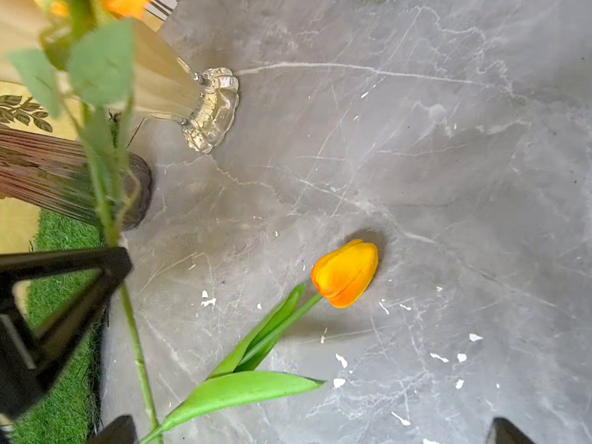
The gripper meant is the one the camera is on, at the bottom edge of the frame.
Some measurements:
Q: Sideways adjustment for the orange tulip seen at <342, 273> in cm? No need to be exact. Reply in plain English.
A: From here, 2 centimetres right.
Q: In the direction the gripper is pointing, how far off is the orange tulip seen at <342, 273> in cm? No need to be exact. Reply in plain English.
A: Approx. 14 centimetres.
